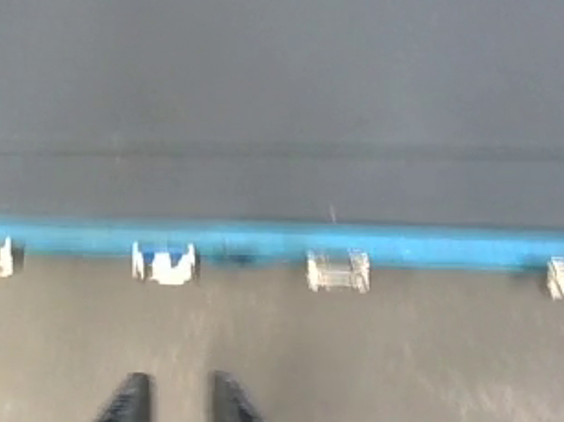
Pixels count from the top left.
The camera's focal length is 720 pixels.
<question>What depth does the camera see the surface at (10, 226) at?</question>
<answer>Its depth is about 0.152 m.</answer>
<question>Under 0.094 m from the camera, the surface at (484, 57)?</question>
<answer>no</answer>
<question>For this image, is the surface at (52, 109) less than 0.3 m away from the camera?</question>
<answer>yes</answer>
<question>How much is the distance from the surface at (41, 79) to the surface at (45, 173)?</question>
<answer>I'd say 0.021 m.</answer>
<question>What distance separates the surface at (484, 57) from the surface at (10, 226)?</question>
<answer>Just about 0.104 m.</answer>
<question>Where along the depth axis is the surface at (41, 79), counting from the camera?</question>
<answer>It's roughly 0.157 m from the lens.</answer>
